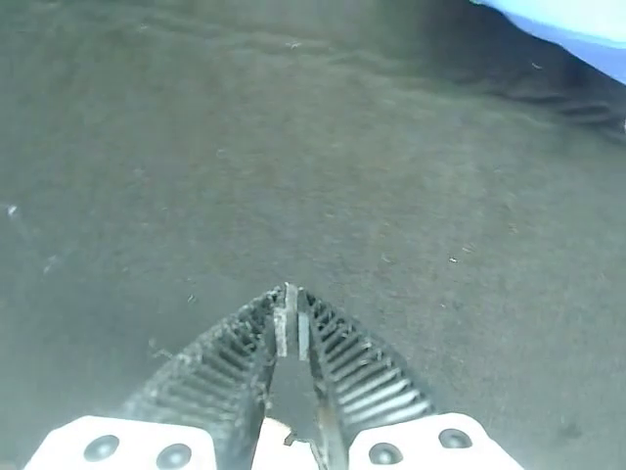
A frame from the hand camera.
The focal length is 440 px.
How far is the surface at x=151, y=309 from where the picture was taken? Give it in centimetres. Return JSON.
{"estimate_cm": 24.3}

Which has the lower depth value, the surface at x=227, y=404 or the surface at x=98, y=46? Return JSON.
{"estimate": "surface at x=227, y=404"}

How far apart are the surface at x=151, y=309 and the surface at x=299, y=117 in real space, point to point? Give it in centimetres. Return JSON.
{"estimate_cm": 13.2}

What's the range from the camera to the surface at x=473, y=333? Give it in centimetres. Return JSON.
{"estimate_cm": 24.5}

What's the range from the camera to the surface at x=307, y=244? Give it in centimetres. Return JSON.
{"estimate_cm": 23.3}

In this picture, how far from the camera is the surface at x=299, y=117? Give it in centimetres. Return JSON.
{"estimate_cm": 21.6}

